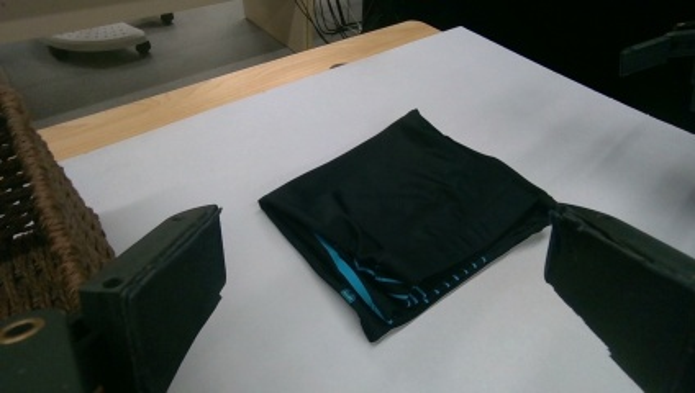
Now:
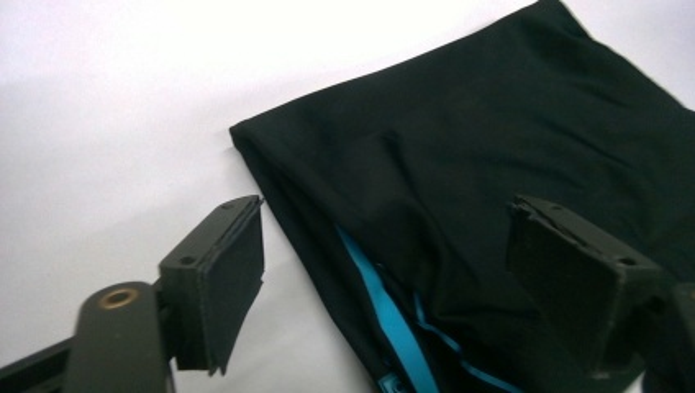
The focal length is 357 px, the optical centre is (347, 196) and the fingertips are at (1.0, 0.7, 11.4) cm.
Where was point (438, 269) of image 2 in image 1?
[358, 241]
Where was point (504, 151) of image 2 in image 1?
[393, 190]
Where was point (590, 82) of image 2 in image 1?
[434, 150]
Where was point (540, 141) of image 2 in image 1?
[411, 182]
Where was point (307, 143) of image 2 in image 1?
[296, 200]
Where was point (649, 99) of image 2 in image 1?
[460, 154]
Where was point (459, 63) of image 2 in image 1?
[370, 151]
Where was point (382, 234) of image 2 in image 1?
[334, 231]
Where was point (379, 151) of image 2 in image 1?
[331, 198]
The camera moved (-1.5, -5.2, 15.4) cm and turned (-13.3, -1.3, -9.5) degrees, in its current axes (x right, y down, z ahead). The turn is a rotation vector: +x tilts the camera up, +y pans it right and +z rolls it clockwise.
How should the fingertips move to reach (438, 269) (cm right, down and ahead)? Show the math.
Match in image 1: (358, 241)
Lens distortion: small
With the camera's turn undone = (358, 241) rotated by (13.3, 1.3, 9.5) degrees = (365, 160)
Disparity in y = 160 - 269 = -109 px
Pixels from centre = 160 - 196 = -36 px
Depth = (focal length * move down - pixels from centre * move ahead) / disparity = (357 * (-5.2) - (-36) * 15.4) / (-109) = (-1856.4 - (-554.4)) / (-109) = -1302 / (-109) = 11.9 cm
Right of the camera = (x - centre x) * depth / focal length = (438 - 347) * 11.9 / 357 = 3.0 cm
Down from the camera = (y - centre y) * depth / focal length = (269 - 196) * 11.9 / 357 = 2.4 cm
Offset = (right, down, depth) - fingertips = (3.0, 2.4, 11.9) - (1.0, 0.7, 11.4) = (2.0, 1.7, 0.5) cm
Would the fingertips close on that exact spot? no
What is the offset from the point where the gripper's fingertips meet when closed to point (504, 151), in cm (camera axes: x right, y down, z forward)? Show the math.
Match in image 1: (393, 190)
Lens distortion: small
With the camera's turn undone = (393, 190) rotated by (13.3, 1.3, 9.5) degrees = (410, 114)
Disparity in x = 410 - 504 = -94 px
Pixels from centre = 410 - 347 = 63 px
Depth = (focal length * move right - pixels from centre * move ahead) / disparity = (357 * (-1.5) - 63 * 15.4) / (-94) = (-535.5 - 970.2) / (-94) = -1505.7 / (-94) = 16.0 cm
Right of the camera = (x - centre x) * depth / focal length = (504 - 347) * 16.0 / 357 = 7.0 cm
Down from the camera = (y - centre y) * depth / focal length = (151 - 196) * 16.0 / 357 = -2.0 cm
Offset = (right, down, depth) - fingertips = (7.0, -2.0, 16.0) - (1.0, 0.7, 11.4) = (6.0, -2.7, 4.6) cm
Would the fingertips close on that exact spot? no
